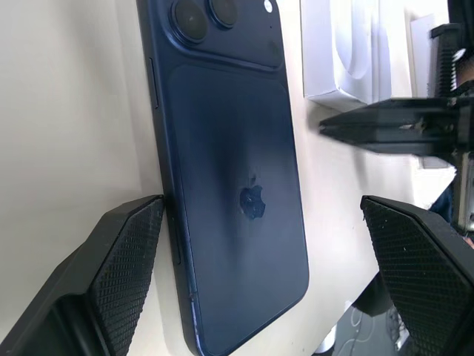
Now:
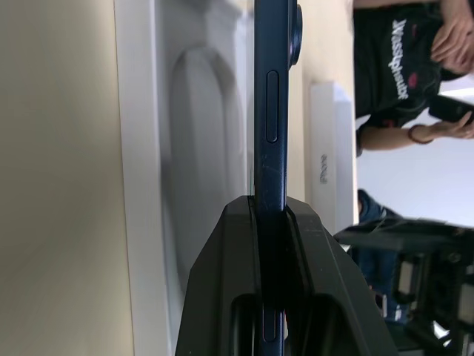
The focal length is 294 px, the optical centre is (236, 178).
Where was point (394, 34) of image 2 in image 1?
out of view
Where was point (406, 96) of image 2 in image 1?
out of view
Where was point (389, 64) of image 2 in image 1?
out of view
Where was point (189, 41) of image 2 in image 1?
out of view
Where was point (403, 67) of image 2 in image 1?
out of view
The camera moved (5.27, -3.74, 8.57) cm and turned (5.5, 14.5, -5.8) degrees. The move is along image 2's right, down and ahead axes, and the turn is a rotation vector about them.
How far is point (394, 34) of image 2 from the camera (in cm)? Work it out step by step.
In image 1: out of view, so can't triangulate
Depth by eye ≈ 83.6 cm
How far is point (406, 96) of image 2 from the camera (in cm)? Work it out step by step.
In image 1: out of view, so can't triangulate
Depth by eye ≈ 87.3 cm
